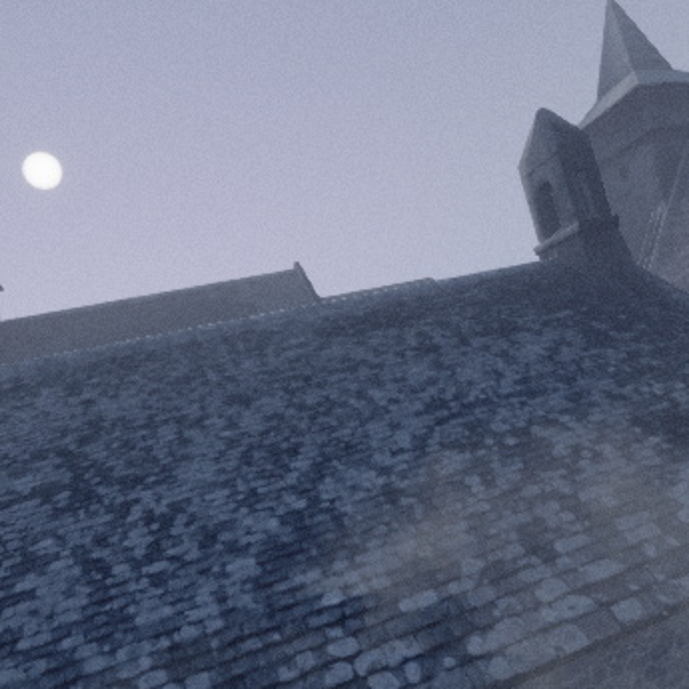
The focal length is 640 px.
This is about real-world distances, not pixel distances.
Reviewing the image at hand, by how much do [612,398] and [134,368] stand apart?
9.37m

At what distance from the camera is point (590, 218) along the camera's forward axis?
670 inches

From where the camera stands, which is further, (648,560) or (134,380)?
(134,380)

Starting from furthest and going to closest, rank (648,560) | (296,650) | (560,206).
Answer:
(560,206)
(648,560)
(296,650)

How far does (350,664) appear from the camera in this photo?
7.65 meters

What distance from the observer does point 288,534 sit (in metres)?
9.27

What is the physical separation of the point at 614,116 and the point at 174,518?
23.2 m

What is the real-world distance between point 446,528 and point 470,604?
50.8 inches

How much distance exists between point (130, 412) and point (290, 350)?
11.3 ft

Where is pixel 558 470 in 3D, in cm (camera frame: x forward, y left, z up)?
(1046, -355, -212)

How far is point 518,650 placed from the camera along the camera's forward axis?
7.81 meters

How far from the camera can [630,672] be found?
8.20 meters

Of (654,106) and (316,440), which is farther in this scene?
(654,106)

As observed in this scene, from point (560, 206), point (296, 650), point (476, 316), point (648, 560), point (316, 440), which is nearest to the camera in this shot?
point (296, 650)

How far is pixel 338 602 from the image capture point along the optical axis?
27.4 ft

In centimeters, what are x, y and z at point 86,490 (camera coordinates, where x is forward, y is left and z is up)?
(1002, 406, -233)

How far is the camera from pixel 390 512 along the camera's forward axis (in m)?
9.65

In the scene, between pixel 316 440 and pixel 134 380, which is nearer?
pixel 316 440

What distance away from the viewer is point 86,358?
42.8 feet

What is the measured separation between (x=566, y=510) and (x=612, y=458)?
5.28ft

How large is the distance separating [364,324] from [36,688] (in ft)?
30.1

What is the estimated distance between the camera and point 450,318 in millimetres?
14447

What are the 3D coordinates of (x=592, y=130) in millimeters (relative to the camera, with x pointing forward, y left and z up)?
(26128, -9988, 8507)
